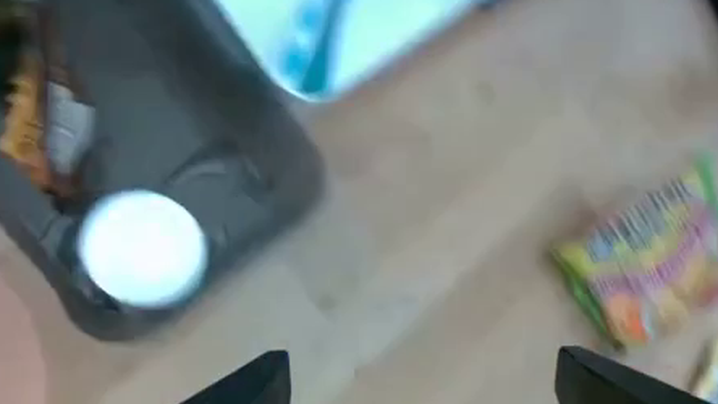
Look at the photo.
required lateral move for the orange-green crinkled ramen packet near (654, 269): right
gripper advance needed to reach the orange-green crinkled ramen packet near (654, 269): 29.7 cm
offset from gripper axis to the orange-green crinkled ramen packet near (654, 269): right 21.5 cm and down 8.3 cm
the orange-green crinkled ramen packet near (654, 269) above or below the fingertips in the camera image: above
